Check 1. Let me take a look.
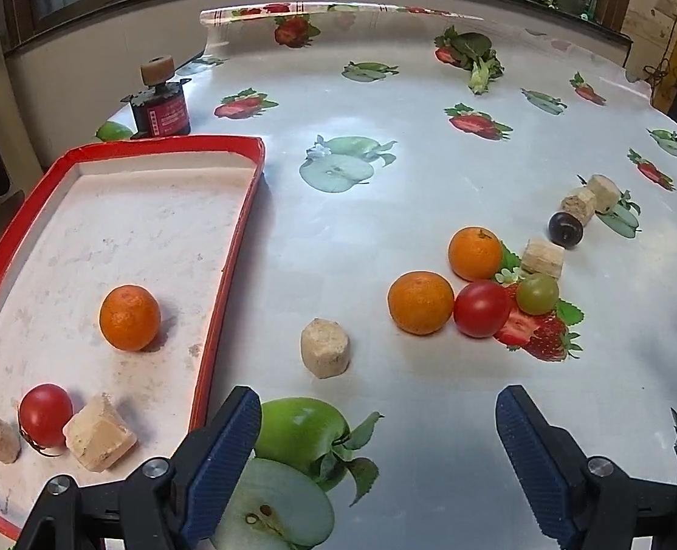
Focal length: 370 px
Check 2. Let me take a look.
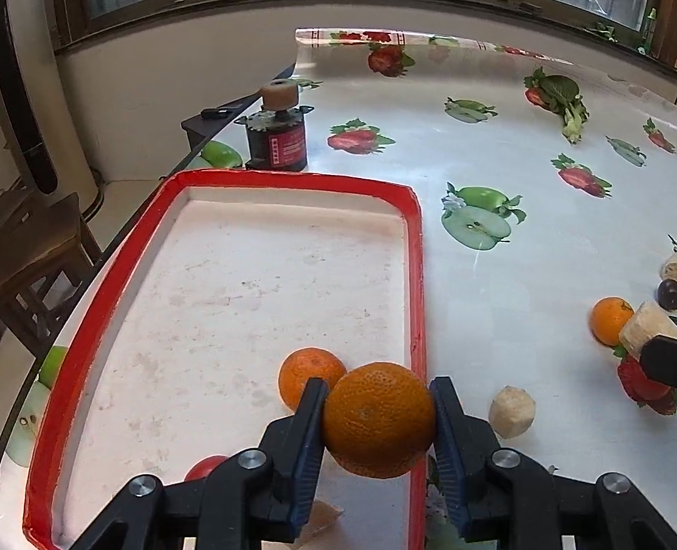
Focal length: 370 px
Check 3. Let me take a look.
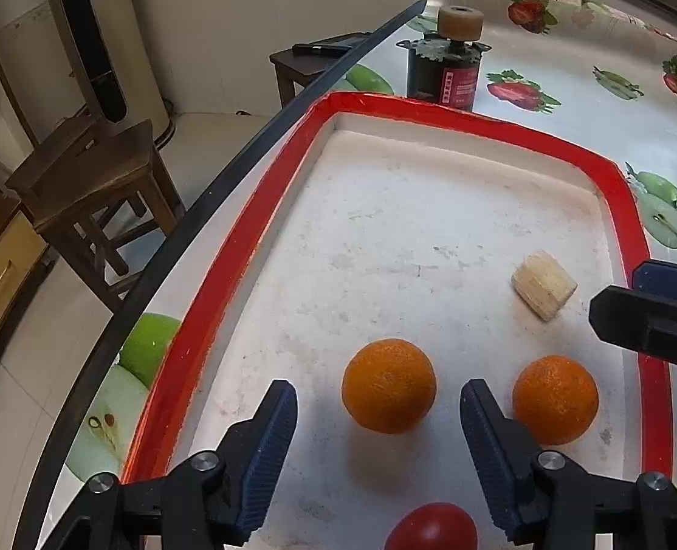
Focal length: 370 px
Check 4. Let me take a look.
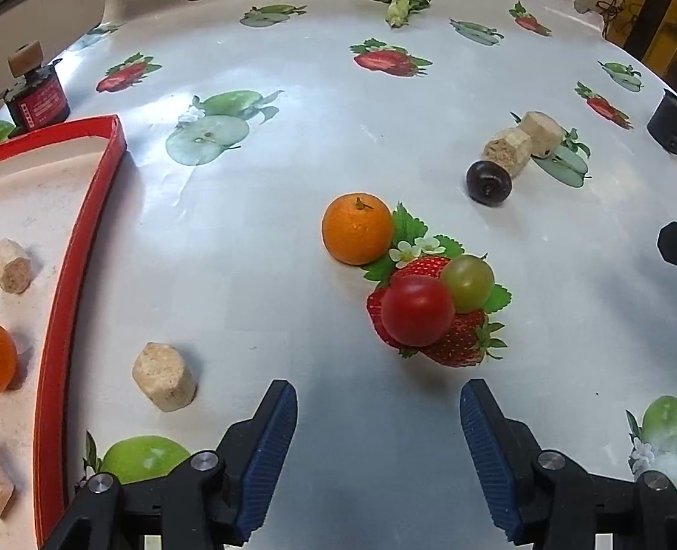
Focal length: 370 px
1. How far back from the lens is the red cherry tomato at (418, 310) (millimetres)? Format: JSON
{"answer_mm": 145}
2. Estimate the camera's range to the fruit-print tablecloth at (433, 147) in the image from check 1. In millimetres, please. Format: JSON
{"answer_mm": 334}
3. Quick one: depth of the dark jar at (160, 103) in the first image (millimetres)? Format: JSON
{"answer_mm": 310}
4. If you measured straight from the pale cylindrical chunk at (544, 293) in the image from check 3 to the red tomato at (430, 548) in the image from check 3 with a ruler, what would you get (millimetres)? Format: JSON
{"answer_mm": 117}
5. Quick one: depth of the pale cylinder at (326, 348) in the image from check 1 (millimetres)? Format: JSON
{"answer_mm": 176}
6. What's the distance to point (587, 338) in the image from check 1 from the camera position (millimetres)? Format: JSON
{"answer_mm": 198}
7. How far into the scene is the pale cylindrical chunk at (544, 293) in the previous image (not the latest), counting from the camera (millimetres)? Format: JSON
{"answer_mm": 150}
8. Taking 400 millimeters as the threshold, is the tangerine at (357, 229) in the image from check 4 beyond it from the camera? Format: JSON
{"answer": false}
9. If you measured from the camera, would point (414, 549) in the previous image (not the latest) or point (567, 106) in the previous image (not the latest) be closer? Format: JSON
{"answer": "point (414, 549) in the previous image (not the latest)"}
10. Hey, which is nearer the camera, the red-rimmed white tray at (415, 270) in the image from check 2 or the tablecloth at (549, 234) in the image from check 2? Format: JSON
{"answer": "red-rimmed white tray"}
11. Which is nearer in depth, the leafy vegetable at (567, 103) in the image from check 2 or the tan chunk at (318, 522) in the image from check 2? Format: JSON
{"answer": "tan chunk"}
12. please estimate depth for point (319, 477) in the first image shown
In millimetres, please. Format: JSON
{"answer_mm": 152}
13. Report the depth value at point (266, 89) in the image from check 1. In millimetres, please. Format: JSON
{"answer_mm": 432}
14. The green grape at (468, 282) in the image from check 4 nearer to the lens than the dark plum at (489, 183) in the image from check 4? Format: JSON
{"answer": true}
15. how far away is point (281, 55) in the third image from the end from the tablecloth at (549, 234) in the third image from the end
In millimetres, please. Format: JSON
{"answer_mm": 1320}
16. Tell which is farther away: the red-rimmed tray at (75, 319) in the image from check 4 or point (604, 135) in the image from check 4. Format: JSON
{"answer": "point (604, 135) in the image from check 4"}
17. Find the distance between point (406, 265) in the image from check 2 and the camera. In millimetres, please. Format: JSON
{"answer_mm": 261}
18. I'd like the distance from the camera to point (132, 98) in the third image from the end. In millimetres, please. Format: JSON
{"answer_mm": 1446}
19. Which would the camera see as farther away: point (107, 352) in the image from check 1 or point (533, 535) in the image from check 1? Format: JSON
{"answer": "point (107, 352) in the image from check 1"}
